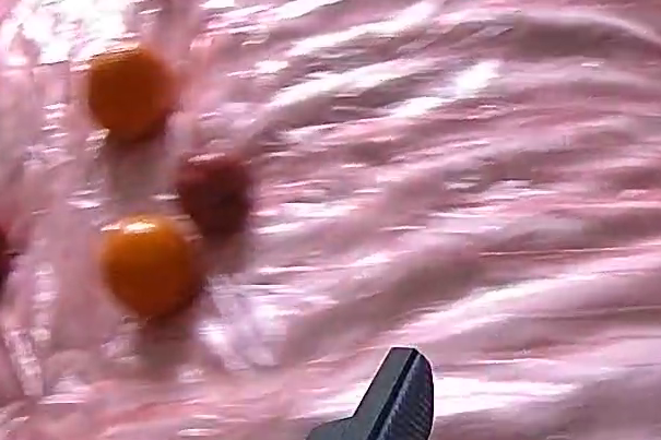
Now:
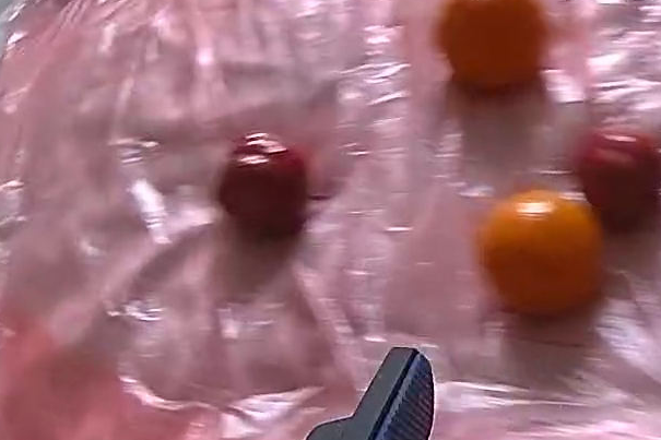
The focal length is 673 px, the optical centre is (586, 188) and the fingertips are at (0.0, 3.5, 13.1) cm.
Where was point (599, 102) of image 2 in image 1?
[203, 129]
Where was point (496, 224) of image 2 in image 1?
[105, 249]
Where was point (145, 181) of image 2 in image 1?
out of view
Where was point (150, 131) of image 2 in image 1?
out of view
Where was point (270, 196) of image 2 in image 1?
out of view
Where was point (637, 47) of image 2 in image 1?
[241, 74]
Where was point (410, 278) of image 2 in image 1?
[69, 304]
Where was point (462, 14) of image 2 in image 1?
[98, 82]
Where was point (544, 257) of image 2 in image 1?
[137, 268]
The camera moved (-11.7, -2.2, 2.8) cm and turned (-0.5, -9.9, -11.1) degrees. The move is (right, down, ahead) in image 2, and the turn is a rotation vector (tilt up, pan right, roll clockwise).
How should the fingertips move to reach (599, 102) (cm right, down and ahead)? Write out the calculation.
Same point in image 1: (203, 129)
Lens distortion: too large to triangulate
Estimated depth: about 25.5 cm
Right of the camera = (x - centre x) * depth / focal length = (599 - 586) * 25.5 / 673 = 0.5 cm
Down from the camera = (y - centre y) * depth / focal length = (102 - 188) * 25.5 / 673 = -3.3 cm
Offset = (right, down, depth) - fingertips = (0.5, -3.3, 25.5) - (0.0, 3.5, 13.1) = (0.5, -6.8, 12.4) cm
Is that point where the fingertips would close? no
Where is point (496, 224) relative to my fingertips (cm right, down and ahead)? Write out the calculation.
Same point in image 1: (105, 249)
Lens distortion: too large to triangulate
Estimated depth: about 20.5 cm
Right of the camera = (x - centre x) * depth / focal length = (496 - 586) * 20.5 / 673 = -2.7 cm
Down from the camera = (y - centre y) * depth / focal length = (224 - 188) * 20.5 / 673 = 1.1 cm
Offset = (right, down, depth) - fingertips = (-2.7, 1.1, 20.5) - (0.0, 3.5, 13.1) = (-2.7, -2.4, 7.4) cm
Is that point where the fingertips would close? no
